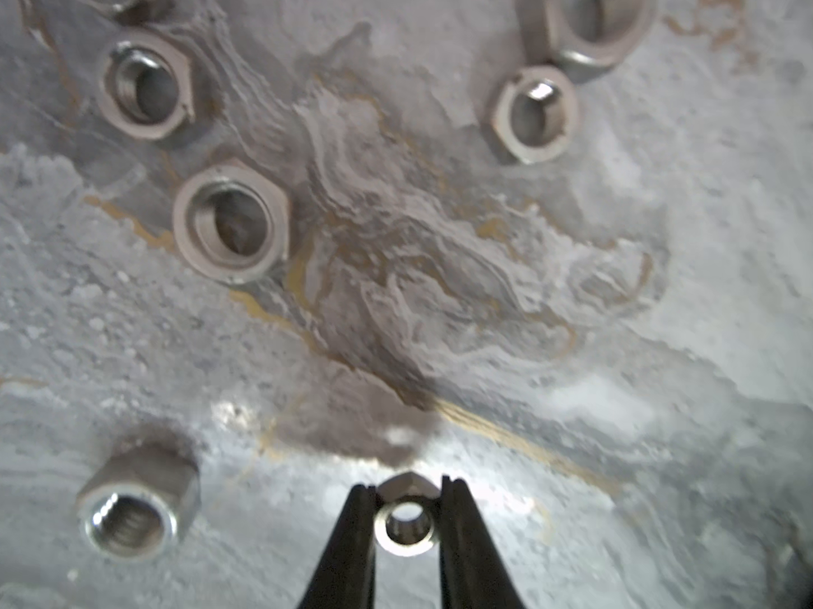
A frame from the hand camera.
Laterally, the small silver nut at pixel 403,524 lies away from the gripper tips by 1 millimeter to the left.
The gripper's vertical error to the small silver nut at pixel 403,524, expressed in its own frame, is 7 millimeters down.
